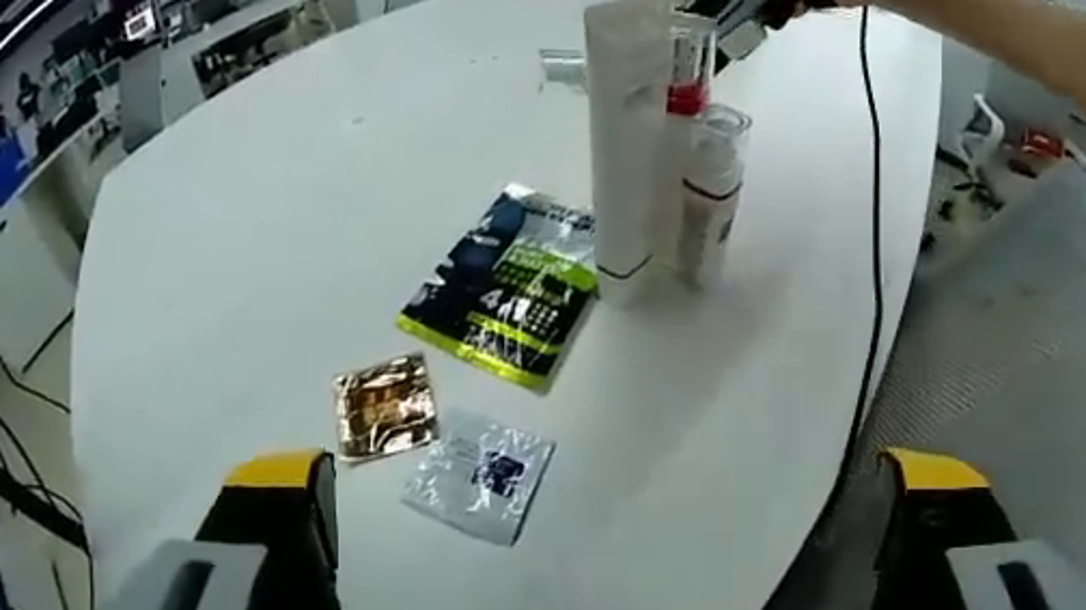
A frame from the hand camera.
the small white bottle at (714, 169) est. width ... 32mm
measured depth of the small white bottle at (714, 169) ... 238mm
